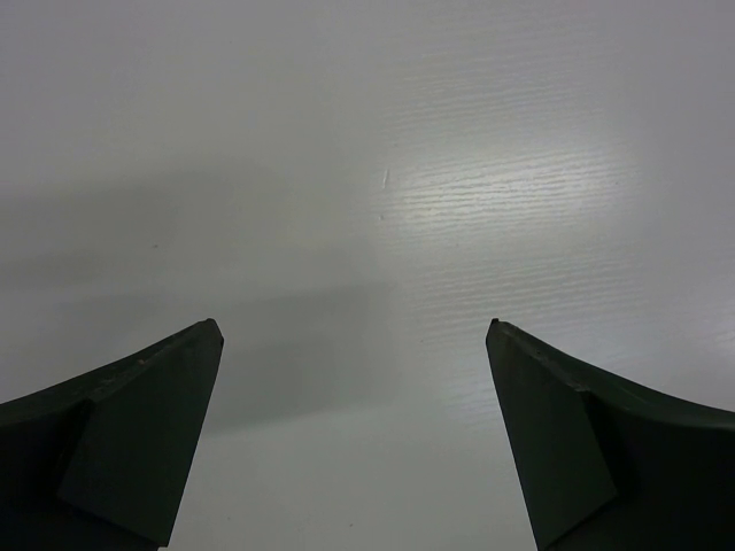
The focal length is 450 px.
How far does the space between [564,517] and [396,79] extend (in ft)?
0.675

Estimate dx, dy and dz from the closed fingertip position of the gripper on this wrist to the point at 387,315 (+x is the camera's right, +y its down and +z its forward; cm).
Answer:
(1.5, 0.3, 9.8)

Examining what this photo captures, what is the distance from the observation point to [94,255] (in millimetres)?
227

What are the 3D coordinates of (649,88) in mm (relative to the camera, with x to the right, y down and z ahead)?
(152, -102, 244)

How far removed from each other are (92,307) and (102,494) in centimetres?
17.4

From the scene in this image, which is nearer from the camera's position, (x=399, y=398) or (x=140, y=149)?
(x=140, y=149)

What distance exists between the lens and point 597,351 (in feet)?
0.864

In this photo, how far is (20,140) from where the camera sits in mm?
216

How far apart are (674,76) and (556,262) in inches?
4.71

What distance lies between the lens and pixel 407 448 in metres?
0.260

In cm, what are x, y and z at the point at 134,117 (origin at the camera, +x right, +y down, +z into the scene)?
(-11.7, -7.8, 22.0)

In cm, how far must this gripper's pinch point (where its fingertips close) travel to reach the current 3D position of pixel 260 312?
10.5

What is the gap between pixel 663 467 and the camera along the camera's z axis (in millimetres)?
61

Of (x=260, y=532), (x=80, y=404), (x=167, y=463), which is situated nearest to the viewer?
(x=80, y=404)

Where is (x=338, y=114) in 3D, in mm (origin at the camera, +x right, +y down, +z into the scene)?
(-17, -83, 229)

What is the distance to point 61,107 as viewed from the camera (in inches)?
8.49

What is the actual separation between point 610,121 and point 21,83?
0.982ft

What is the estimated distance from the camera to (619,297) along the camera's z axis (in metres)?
0.260

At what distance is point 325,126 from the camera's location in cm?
23.0

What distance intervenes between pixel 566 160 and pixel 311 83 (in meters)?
0.142

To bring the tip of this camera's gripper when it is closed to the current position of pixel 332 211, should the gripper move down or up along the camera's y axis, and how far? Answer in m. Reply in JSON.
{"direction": "up", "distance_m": 0.052}

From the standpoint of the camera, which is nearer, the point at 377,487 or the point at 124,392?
the point at 124,392

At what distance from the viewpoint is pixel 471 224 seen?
0.803 feet

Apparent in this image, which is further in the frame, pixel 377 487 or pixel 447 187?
pixel 377 487

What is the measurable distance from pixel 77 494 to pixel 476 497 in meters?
0.242

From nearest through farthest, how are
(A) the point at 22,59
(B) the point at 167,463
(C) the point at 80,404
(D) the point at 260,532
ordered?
(C) the point at 80,404, (B) the point at 167,463, (A) the point at 22,59, (D) the point at 260,532

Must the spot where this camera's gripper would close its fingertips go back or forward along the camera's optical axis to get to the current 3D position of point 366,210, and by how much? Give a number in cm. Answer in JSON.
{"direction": "forward", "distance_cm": 8.9}
